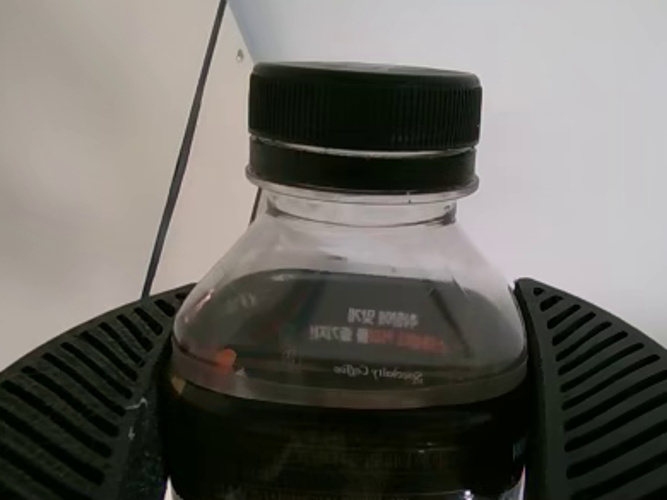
Depth-wise, of pixel (652, 375) and pixel (517, 100), the nearer is pixel (652, 375).
The distance from pixel (141, 33) to pixel (607, 185) is 586 millimetres.
The front-to-back separation from pixel (70, 490) back to pixel (607, 185) is 755 millimetres.
